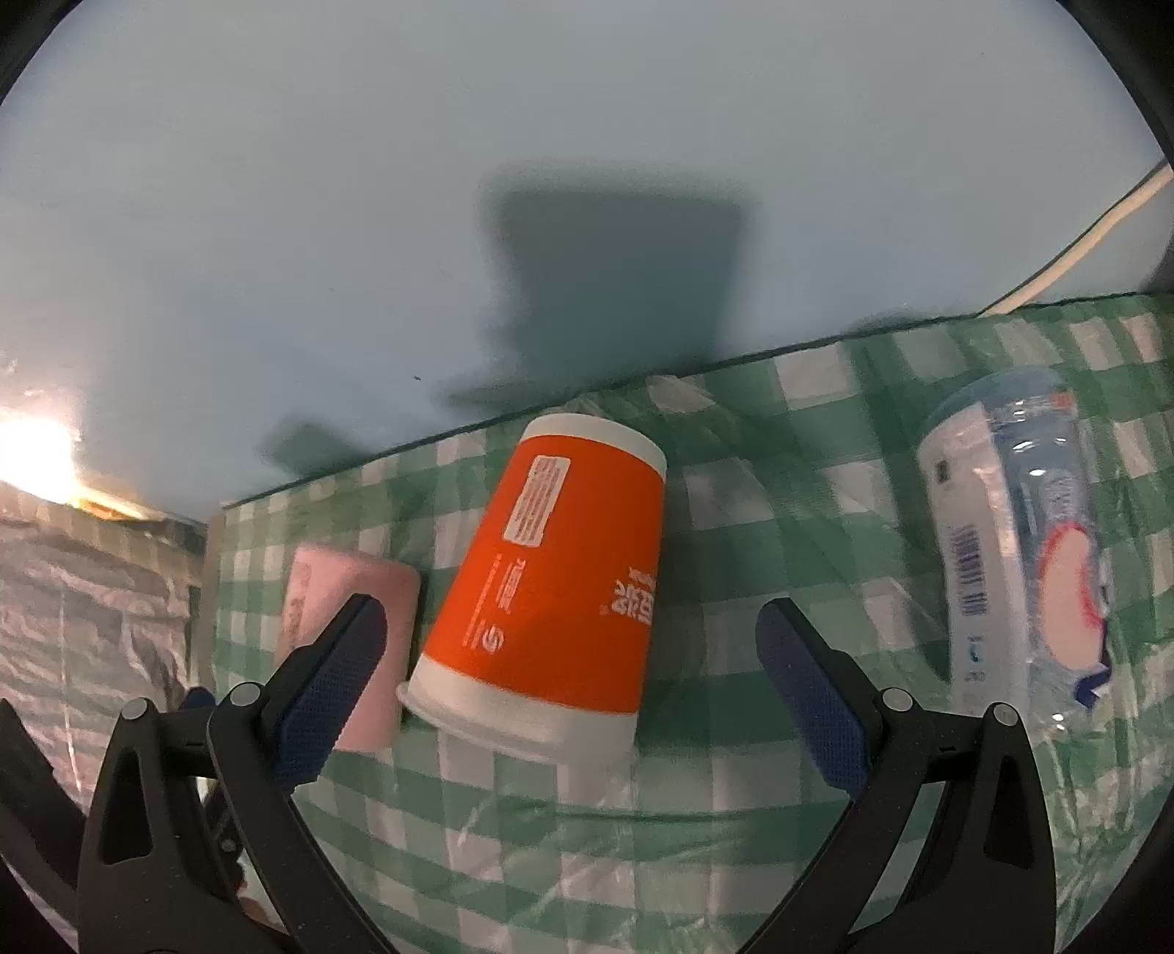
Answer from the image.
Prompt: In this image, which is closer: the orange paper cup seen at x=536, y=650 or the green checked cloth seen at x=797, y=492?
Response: the orange paper cup

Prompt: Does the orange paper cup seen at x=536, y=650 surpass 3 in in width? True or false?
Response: false

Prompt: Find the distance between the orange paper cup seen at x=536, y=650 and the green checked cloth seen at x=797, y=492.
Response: 10.9 cm

